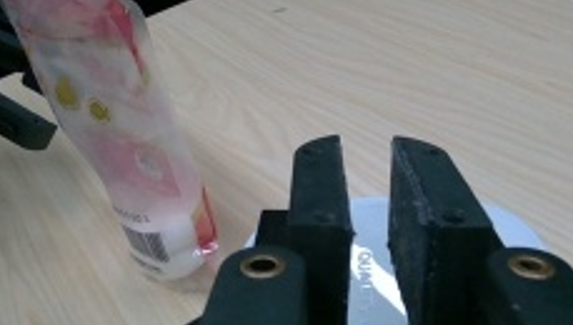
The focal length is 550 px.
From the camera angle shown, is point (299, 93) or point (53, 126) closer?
point (53, 126)

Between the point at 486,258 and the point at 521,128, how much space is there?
1.019 feet

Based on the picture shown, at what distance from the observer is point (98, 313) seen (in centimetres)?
29.6

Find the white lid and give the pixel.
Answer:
(366,286)

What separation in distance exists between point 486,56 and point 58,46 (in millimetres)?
331

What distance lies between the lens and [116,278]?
12.35 inches

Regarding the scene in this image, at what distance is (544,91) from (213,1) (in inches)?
14.27

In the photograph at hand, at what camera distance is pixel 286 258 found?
72 mm

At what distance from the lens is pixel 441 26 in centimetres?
47.4

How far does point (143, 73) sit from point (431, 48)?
304mm

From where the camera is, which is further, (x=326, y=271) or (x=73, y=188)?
(x=73, y=188)

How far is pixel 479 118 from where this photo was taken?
0.367 meters

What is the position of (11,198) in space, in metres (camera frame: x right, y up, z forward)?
(-0.188, -0.025, 0.385)

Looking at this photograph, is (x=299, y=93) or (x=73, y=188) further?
(x=299, y=93)

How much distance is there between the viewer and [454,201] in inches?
3.19

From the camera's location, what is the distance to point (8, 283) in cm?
32.5

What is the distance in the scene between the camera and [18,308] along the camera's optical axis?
0.309 metres

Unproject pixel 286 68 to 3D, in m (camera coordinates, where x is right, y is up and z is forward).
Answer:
(0.001, 0.080, 0.461)
